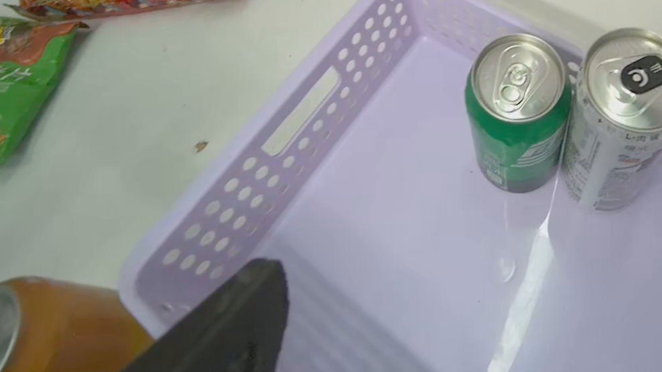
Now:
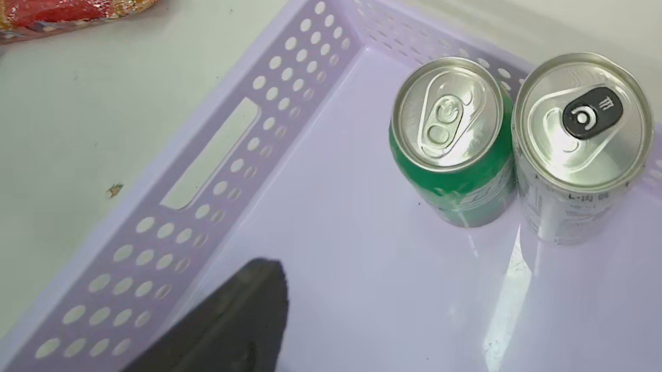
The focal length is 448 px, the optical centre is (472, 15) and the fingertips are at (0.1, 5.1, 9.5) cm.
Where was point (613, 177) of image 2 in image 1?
out of view
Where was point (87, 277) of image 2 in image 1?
[204, 201]
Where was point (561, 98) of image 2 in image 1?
[619, 62]
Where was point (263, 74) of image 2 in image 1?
[347, 47]
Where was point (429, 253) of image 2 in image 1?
[476, 213]
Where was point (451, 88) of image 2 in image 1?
[520, 58]
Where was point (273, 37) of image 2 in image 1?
[357, 16]
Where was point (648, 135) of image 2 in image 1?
out of view
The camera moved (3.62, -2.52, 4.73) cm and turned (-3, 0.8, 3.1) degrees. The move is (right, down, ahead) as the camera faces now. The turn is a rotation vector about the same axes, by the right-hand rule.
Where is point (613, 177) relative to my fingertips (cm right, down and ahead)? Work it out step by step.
In image 1: out of view, so can't triangulate
Depth by eye ≈ 17.3 cm
Right of the camera ≈ 5.4 cm
Down from the camera ≈ 5.8 cm
From the fingertips = (right, down, depth) - fingertips = (5.4, 5.8, 17.3) - (0.1, 5.1, 9.5) = (5.3, 0.7, 7.8) cm
Would closing now pinch that exact spot? no
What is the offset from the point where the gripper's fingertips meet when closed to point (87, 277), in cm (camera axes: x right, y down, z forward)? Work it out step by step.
In image 1: (204, 201)
Lens distortion: small
Corrected for the turn = (204, 201) rotated by (3, -0.8, -3.1) degrees = (211, 190)
Parallax in x = 211 - 87 = 124 px
Pixels from centre = 211 - 472 = -261 px
Depth = (focal length * move right - pixels from centre * move ahead) / parallax = (448 * 3.62 - (-261) * 4.73) / 124 = (1621.76 - (-1234.53)) / 124 = 2856.29 / 124 = 23.0 cm
Right of the camera ≈ -20.0 cm
Down from the camera ≈ 12.6 cm
From the fingertips = (right, down, depth) - fingertips = (-20.0, 12.6, 23.0) - (0.1, 5.1, 9.5) = (-20.1, 7.5, 13.5) cm
Would closing now pinch that exact spot? no
